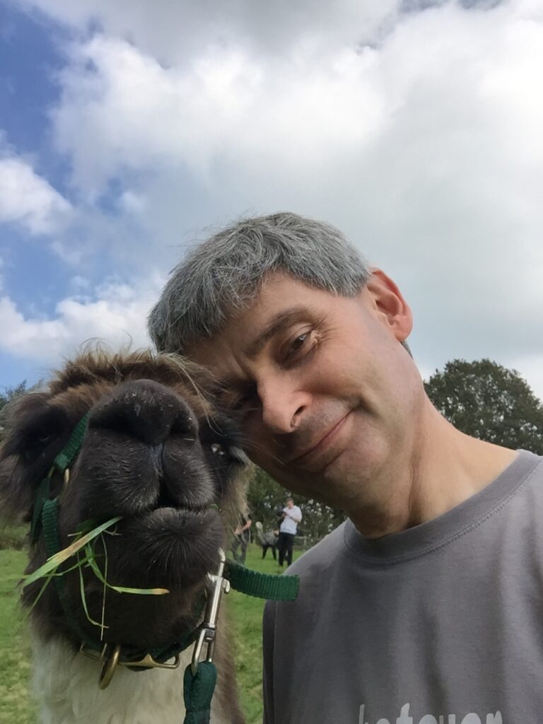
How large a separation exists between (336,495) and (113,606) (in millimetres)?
775

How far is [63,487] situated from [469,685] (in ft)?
4.43

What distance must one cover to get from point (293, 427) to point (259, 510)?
86.8 feet

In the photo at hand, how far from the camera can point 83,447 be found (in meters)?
1.75

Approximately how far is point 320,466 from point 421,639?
1.91 ft

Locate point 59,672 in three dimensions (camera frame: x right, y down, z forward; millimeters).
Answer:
(-733, 1075, 2205)

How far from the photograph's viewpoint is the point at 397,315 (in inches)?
95.8

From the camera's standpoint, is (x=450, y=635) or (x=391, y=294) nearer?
(x=450, y=635)

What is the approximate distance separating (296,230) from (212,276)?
0.36 meters

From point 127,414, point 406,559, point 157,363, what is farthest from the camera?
point 157,363

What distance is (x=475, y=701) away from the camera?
1621 millimetres

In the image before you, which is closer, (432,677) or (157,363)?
(432,677)

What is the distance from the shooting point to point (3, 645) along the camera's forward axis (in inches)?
234

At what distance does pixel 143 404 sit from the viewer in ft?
5.41

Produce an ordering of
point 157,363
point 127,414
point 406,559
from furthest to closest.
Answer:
point 157,363, point 406,559, point 127,414

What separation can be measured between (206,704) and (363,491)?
0.77 m

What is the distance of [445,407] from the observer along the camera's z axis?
35938mm

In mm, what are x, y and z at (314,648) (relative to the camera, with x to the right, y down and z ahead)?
(146, 961, 2137)

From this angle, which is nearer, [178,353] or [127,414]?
[127,414]

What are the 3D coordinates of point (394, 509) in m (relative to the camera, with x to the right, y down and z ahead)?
(0.40, 0.48, 2.06)

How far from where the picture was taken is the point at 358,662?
76.3 inches

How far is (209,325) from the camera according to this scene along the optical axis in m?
2.27

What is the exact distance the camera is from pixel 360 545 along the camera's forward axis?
219cm
